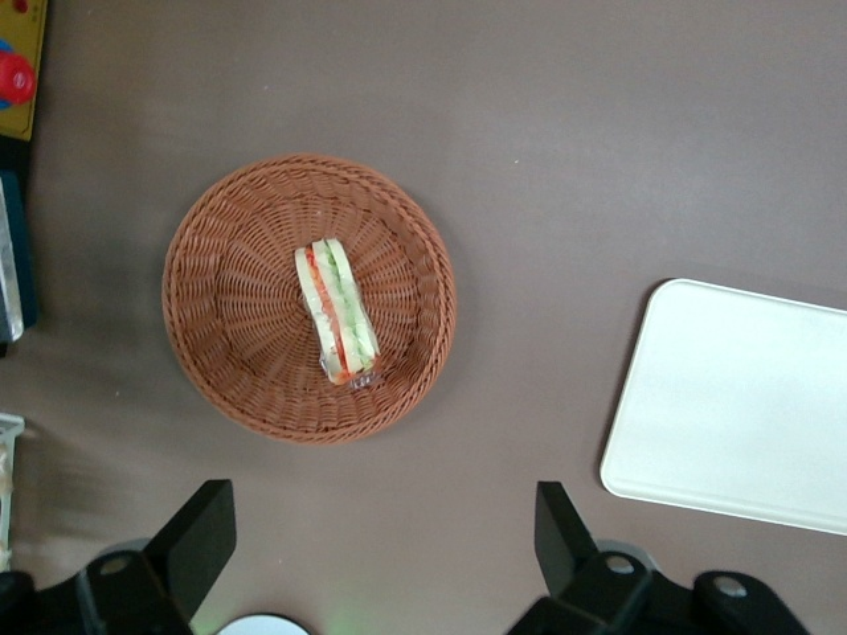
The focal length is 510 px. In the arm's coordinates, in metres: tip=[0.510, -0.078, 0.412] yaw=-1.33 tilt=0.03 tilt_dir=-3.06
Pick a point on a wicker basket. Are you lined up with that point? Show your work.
Wicker basket: pixel (236, 318)
Spot straight below the gripper: (414, 303)
Gap right in the image: about -0.193 m
Gap up in the image: about -0.014 m
Image right, in the arm's axes = (cos(yaw), sin(yaw)) = (cos(-1.33), sin(-1.33)) = (0.238, -0.971)
Image up, in the arm's axes = (-sin(yaw), cos(yaw)) = (0.971, 0.238)
Move = gap right * image right + gap up * image up = -0.193 * (0.238, -0.971) + (-0.014) * (0.971, 0.238) = (-0.060, 0.184) m
Goal = tip + move = (0.510, -0.078) + (-0.060, 0.184) = (0.450, 0.106) m
Length of the move = sqrt((-0.060)^2 + 0.184^2) = 0.194 m
Lined up (within 0.02 m)? 0.194 >= 0.02, so no
